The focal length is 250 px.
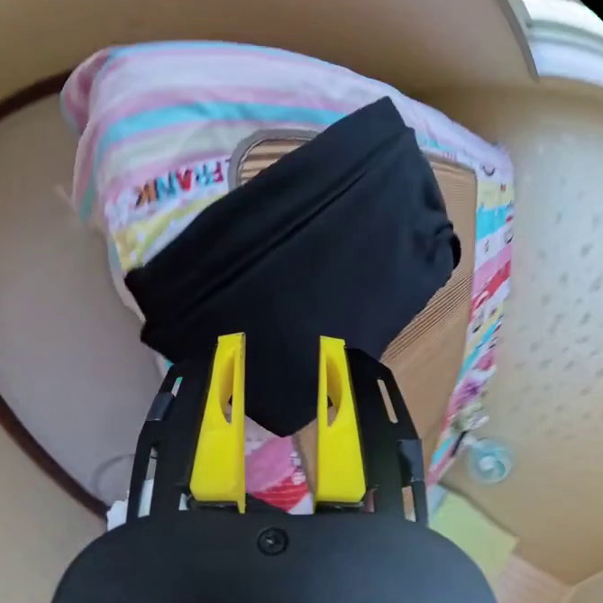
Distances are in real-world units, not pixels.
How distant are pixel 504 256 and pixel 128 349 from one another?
2.23 meters

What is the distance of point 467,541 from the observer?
1.63 meters

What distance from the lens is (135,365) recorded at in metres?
1.06

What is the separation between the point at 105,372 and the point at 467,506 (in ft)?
12.23

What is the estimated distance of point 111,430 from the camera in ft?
3.29

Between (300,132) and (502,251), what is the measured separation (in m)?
1.54

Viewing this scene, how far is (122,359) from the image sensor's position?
101.9cm

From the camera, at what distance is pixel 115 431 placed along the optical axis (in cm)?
101.8

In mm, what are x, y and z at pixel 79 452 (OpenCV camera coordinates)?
(-1223, 775, 885)

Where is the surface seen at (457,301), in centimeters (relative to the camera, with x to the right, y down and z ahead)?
(69.0, -2.1, 101.9)

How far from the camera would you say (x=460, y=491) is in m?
2.15

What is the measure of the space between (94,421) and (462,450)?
9.420ft

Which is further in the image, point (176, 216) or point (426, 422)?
point (426, 422)

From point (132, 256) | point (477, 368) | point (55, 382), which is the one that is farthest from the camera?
point (477, 368)

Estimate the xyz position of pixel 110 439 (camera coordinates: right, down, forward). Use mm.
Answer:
(-1050, 717, 1001)

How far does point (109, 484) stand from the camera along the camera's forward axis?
3.233ft

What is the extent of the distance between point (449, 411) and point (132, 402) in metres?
1.86

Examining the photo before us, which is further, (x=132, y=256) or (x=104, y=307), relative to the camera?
(x=104, y=307)

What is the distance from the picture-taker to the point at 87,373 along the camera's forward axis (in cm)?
92.4

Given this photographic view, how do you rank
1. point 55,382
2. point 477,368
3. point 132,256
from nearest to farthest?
point 132,256 < point 55,382 < point 477,368

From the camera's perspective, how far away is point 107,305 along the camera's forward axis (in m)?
0.96

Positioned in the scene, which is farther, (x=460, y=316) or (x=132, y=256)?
(x=460, y=316)

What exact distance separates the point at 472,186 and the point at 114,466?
2.36 m
